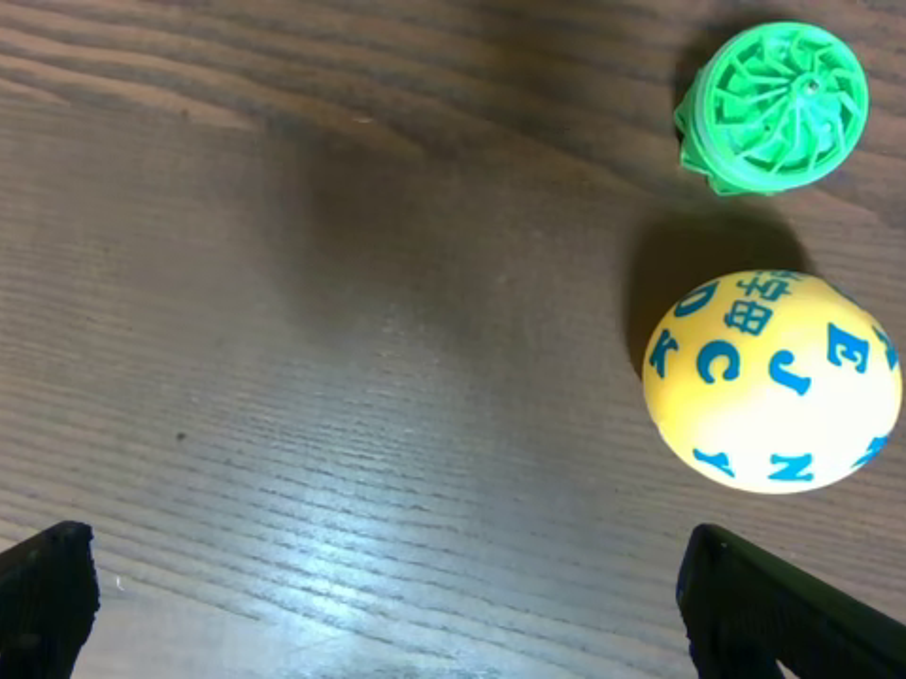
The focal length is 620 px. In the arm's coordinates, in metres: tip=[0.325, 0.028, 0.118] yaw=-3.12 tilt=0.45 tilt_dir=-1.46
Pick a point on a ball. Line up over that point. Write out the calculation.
Ball: pixel (769, 383)
Where the gripper would land: (391, 430)
Error right in the picture ≈ 0.099 m
Error up in the picture ≈ 0.023 m
Picture right, in the arm's axes = (cos(yaw), sin(yaw)) = (cos(-3.12), sin(-3.12)) = (-1.000, -0.022)
Picture up, in the arm's axes = (-sin(yaw), cos(yaw)) = (0.022, -1.000)
Move = error right × picture right + error up × picture up = 0.099 × (-1.000, -0.022) + 0.023 × (0.022, -1.000) = (-0.098, -0.025) m
Target = tip + move = (0.325, 0.028) + (-0.098, -0.025) = (0.227, 0.003) m
Distance to move = √((-0.098)² + (-0.025)²) = 0.101 m
Already lined up (within 0.02 m)? 0.101 ≥ 0.02, so no
